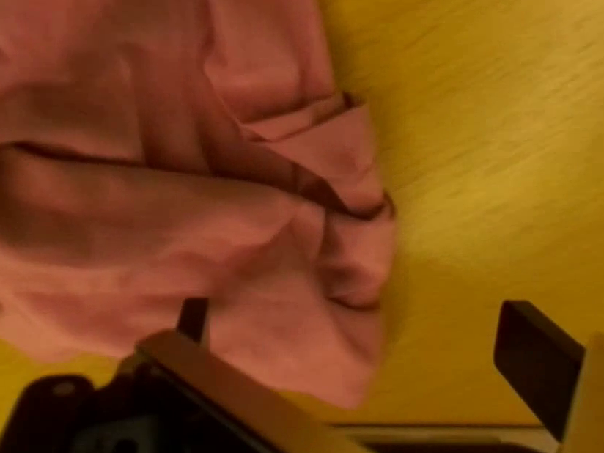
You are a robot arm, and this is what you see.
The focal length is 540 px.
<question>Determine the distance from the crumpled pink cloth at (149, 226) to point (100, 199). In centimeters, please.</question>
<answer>2.0 centimeters</answer>
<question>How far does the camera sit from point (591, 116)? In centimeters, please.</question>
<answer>22.4 centimeters</answer>
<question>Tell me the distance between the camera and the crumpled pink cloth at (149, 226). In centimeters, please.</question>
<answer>19.4 centimeters</answer>
